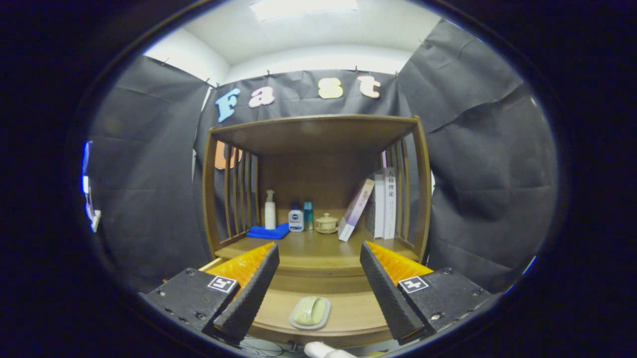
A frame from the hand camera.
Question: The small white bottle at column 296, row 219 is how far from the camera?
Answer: I'd estimate 617 millimetres.

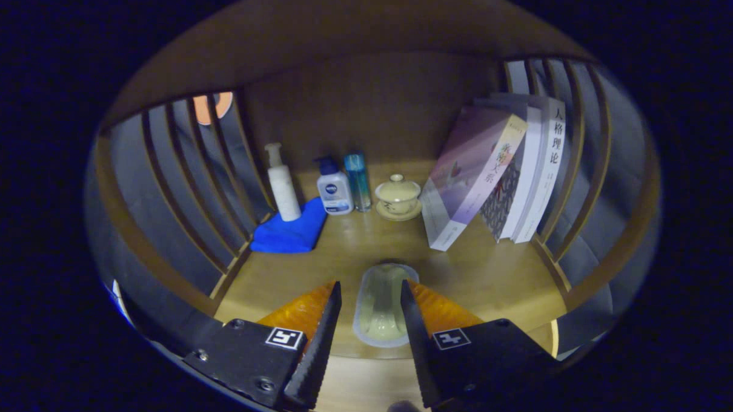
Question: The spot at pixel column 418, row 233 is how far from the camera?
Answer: I'd estimate 322 millimetres.

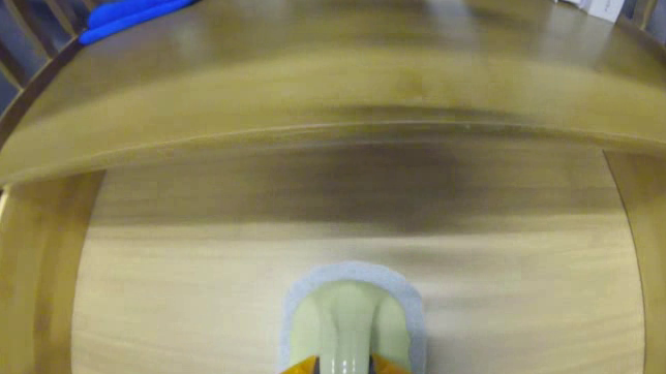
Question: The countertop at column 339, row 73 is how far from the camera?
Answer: I'd estimate 141 millimetres.

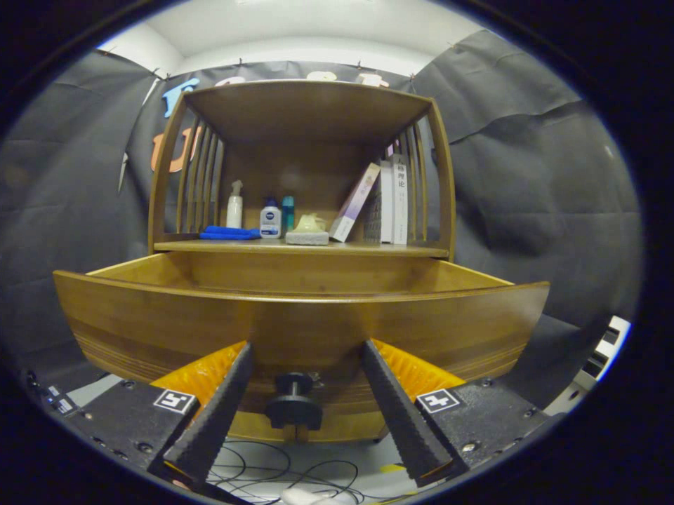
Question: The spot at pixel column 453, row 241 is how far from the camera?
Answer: I'd estimate 372 millimetres.

